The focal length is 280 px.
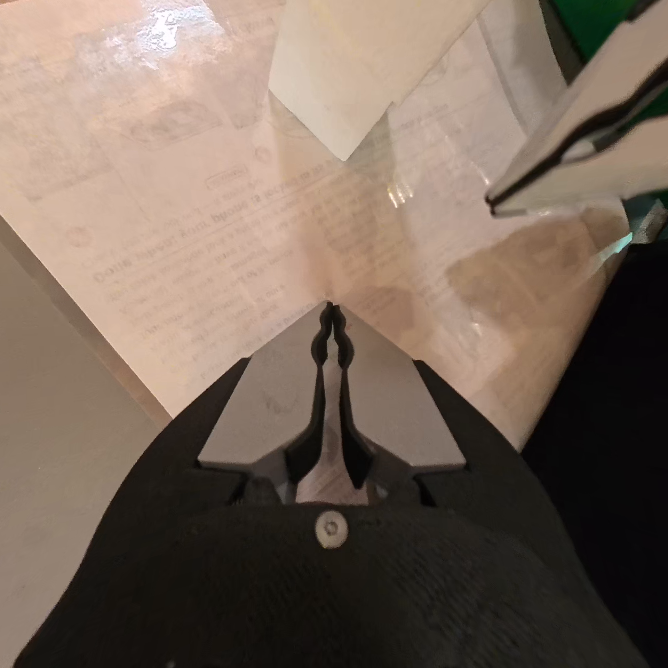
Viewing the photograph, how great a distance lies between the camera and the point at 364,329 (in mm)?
111

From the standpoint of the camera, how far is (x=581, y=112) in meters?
0.107

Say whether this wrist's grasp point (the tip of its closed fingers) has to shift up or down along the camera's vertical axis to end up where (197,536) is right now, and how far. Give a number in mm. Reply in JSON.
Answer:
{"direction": "down", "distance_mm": 50}

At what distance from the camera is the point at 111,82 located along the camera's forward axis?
0.115 metres

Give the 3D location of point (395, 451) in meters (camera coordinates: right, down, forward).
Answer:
(0.015, 0.028, 0.067)

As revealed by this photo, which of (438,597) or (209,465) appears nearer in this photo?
(438,597)

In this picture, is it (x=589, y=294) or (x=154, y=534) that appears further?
(x=589, y=294)

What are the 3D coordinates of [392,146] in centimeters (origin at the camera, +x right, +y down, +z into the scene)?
(3.4, -10.9, 16.2)

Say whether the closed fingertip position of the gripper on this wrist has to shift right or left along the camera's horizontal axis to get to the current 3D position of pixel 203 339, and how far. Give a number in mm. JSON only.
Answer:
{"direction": "left", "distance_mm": 61}

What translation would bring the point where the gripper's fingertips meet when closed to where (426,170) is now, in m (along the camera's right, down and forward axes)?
(0.056, -0.084, 0.018)

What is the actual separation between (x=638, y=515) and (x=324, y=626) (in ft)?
0.603

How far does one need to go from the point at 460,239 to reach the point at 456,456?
0.150 metres

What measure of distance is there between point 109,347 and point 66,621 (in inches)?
3.97

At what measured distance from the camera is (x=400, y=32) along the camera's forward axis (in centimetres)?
8.8

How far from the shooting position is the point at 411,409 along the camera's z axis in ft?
0.255

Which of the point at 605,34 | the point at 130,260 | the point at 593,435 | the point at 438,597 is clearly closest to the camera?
the point at 438,597

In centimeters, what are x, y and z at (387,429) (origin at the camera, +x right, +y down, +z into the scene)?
(1.4, 2.5, 7.2)

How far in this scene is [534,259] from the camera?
7.61 inches

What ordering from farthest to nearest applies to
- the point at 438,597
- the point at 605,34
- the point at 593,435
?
1. the point at 605,34
2. the point at 593,435
3. the point at 438,597

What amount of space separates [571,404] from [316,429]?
198 millimetres

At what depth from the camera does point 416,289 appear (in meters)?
0.166

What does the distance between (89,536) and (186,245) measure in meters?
0.131

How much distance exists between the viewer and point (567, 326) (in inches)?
7.92

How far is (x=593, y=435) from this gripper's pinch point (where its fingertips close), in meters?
0.173

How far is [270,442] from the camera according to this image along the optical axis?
2.70 inches

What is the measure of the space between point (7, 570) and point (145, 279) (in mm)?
125
